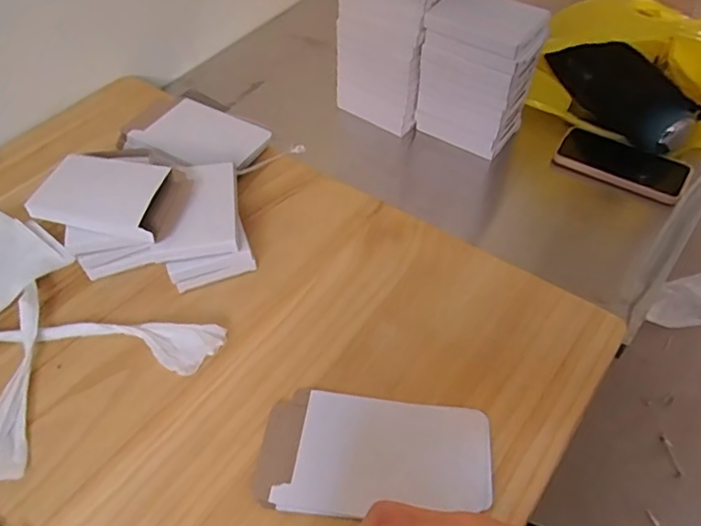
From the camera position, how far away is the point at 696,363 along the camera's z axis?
110.4 centimetres

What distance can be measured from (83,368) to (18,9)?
664 millimetres

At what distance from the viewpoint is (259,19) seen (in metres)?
0.97

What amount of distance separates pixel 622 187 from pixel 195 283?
1.859 ft

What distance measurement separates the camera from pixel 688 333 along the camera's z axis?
1152 millimetres

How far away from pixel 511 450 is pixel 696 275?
1043 millimetres

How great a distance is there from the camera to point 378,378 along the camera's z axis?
0.51 metres

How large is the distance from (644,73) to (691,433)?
661 millimetres

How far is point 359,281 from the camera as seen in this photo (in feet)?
1.93

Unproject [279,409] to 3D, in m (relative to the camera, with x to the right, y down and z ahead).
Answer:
(-0.064, 0.132, 0.488)

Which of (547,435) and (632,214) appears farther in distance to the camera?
(632,214)

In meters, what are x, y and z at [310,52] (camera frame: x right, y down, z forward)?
(-0.073, -0.379, 0.989)

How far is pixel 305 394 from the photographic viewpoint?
49.9 cm

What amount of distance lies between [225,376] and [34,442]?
0.572ft

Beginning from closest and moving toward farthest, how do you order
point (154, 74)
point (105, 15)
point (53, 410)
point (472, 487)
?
point (472, 487)
point (53, 410)
point (105, 15)
point (154, 74)

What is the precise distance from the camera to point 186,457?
1.523ft

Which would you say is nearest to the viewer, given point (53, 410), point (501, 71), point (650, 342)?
point (53, 410)

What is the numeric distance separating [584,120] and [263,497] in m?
0.70

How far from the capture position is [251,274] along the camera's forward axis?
593 mm

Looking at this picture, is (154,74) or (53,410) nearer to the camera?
(53,410)

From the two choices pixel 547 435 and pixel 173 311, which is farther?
pixel 173 311

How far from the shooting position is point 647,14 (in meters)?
0.72

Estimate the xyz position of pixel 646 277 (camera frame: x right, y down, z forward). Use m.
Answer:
(0.345, 0.017, 0.647)
